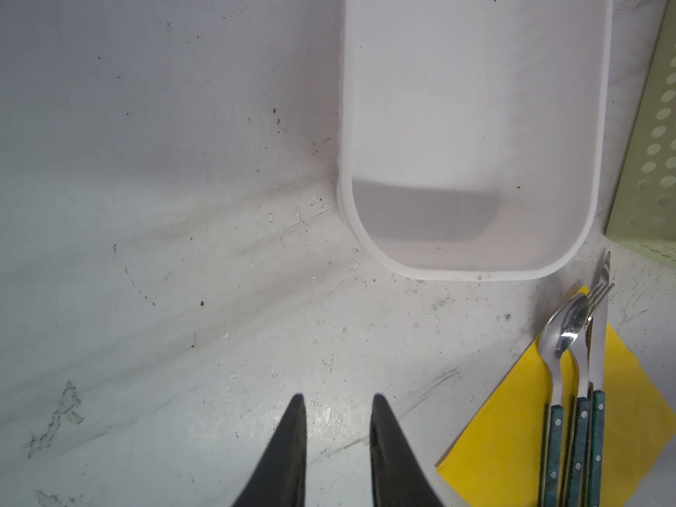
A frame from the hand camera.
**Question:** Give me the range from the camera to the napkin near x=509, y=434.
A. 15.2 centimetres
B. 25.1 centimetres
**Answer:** B

